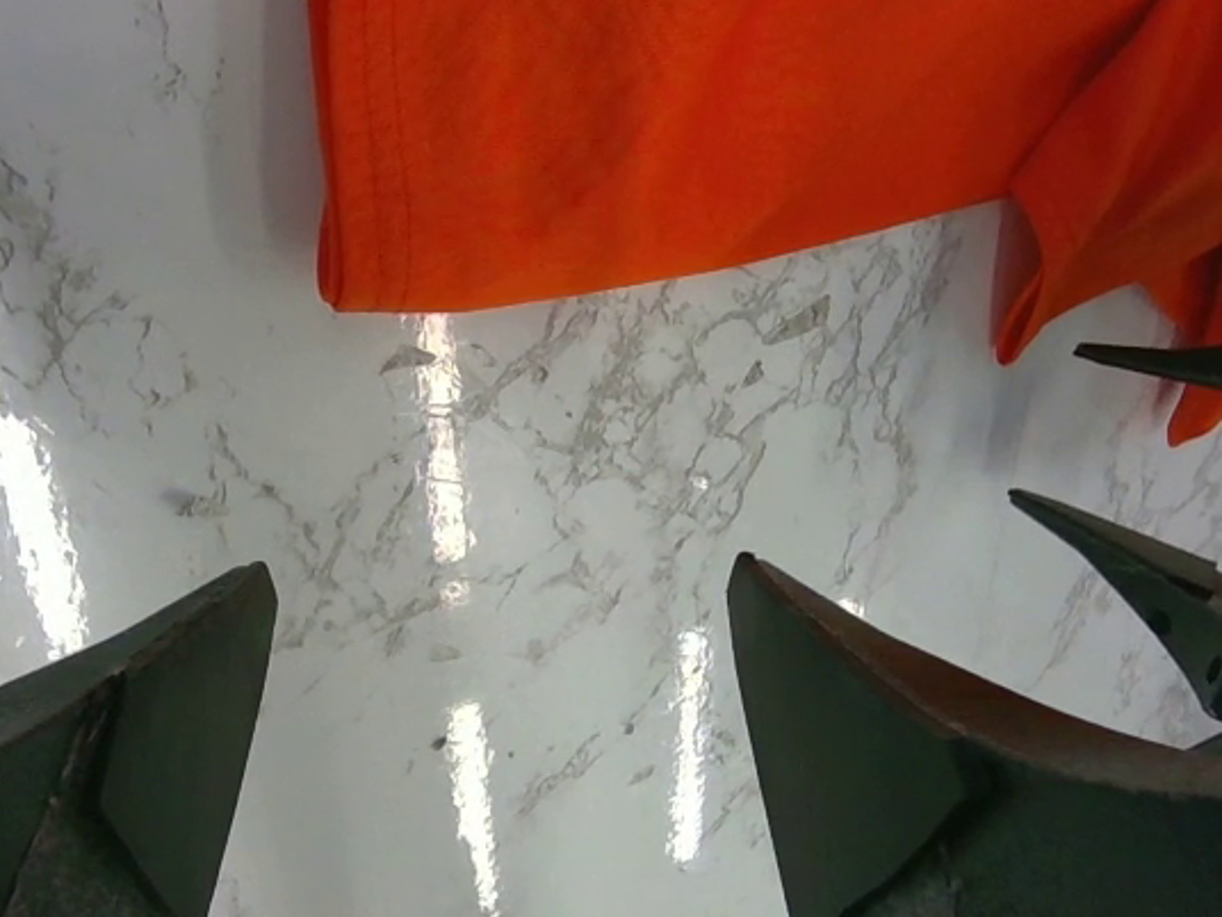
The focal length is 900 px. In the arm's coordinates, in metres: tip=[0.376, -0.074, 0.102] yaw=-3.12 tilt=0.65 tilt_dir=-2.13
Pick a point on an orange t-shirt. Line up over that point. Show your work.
Orange t-shirt: at (571, 108)
Going straight down, the gripper lands at: (361, 428)
Offset right in the image ≈ 0.042 m
Offset up in the image ≈ 0.076 m
Image right, in the arm's axes = (cos(yaw), sin(yaw)) = (cos(-3.12), sin(-3.12)) = (-1.000, -0.022)
Image up, in the arm's axes = (-sin(yaw), cos(yaw)) = (0.022, -1.000)
Move = offset right × image right + offset up × image up = 0.042 × (-1.000, -0.022) + 0.076 × (0.022, -1.000) = (-0.040, -0.077) m
New position = tip + move = (0.376, -0.074) + (-0.040, -0.077) = (0.336, -0.151) m
Distance to move = √((-0.040)² + (-0.077)²) = 0.087 m
Lined up before the move (within 0.02 m)? 0.087 ≥ 0.02, so no
